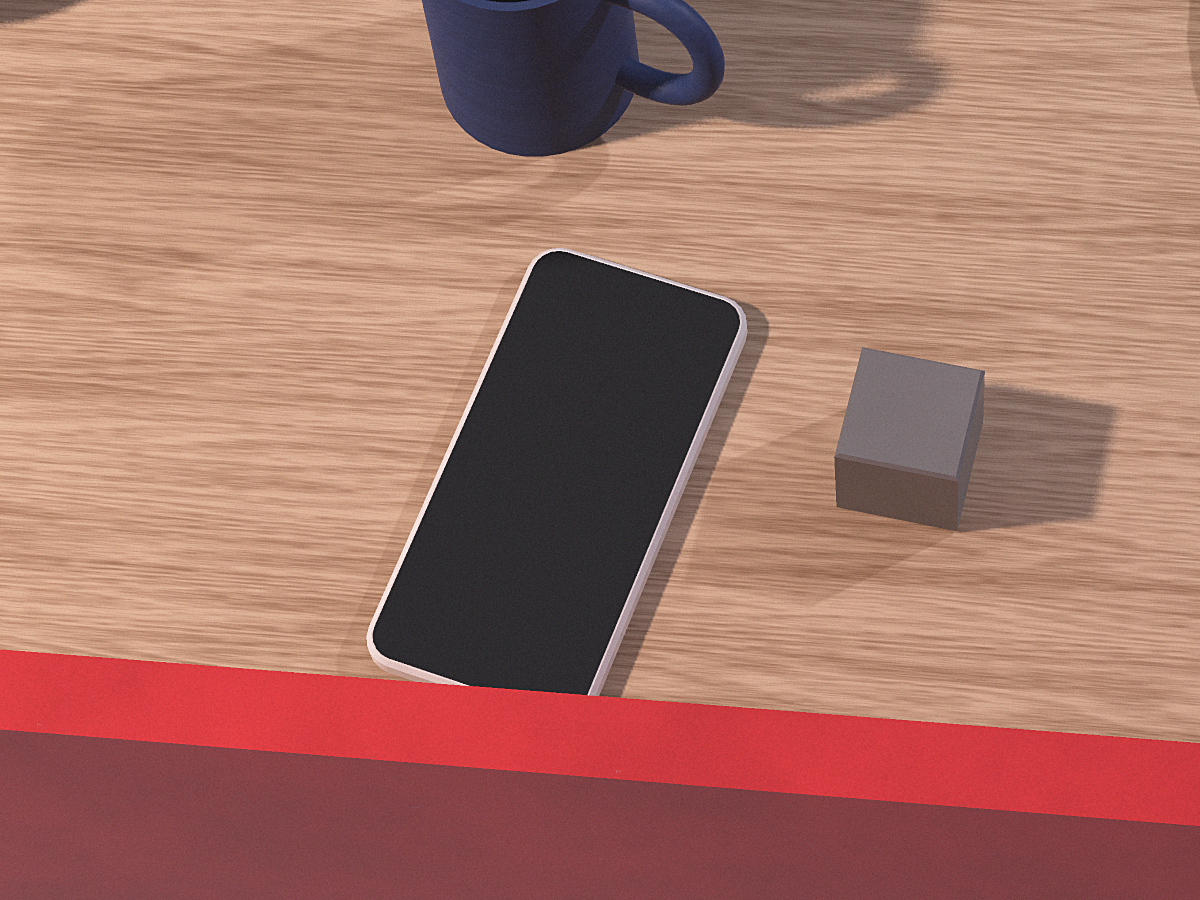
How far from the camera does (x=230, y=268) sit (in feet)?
3.974

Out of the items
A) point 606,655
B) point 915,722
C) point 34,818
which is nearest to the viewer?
point 915,722

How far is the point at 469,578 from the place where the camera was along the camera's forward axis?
3.770ft

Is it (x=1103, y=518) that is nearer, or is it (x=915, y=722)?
(x=915, y=722)

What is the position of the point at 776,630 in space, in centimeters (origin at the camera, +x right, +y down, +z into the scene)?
(5.3, 5.4, 114.3)

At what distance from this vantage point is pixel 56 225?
1.223 meters

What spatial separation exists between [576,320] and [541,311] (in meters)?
0.012

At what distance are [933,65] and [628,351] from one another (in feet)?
0.470

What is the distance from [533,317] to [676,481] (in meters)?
0.073

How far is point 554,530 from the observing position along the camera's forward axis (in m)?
1.154

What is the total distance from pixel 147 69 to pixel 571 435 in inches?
7.88

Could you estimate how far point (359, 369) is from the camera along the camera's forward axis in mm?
1192

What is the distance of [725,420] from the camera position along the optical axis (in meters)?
1.175

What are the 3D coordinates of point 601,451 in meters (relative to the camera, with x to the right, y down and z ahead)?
(0.000, 0.000, 1.164)

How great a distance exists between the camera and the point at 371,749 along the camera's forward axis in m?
0.880

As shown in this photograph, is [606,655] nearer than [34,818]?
No

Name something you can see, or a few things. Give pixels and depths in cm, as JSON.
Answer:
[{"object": "mug", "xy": [559, 67], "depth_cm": 117.5}]

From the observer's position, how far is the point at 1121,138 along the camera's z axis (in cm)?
120.7
